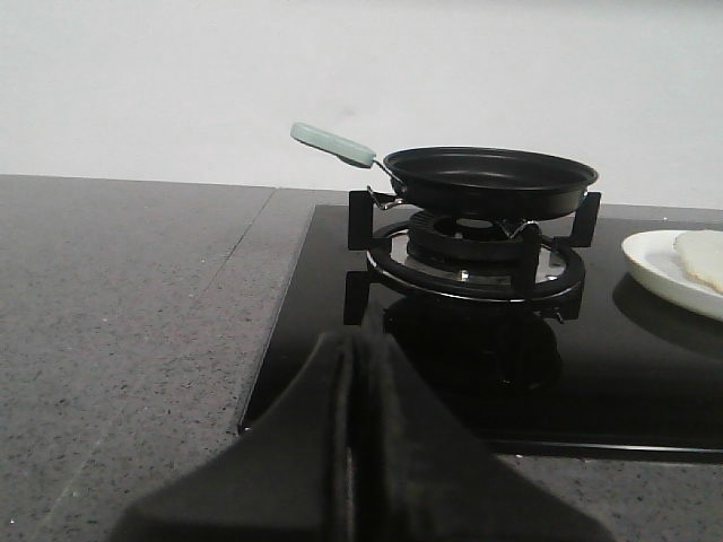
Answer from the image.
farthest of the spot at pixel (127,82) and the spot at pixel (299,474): spot at pixel (127,82)
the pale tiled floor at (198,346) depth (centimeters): Not in this picture
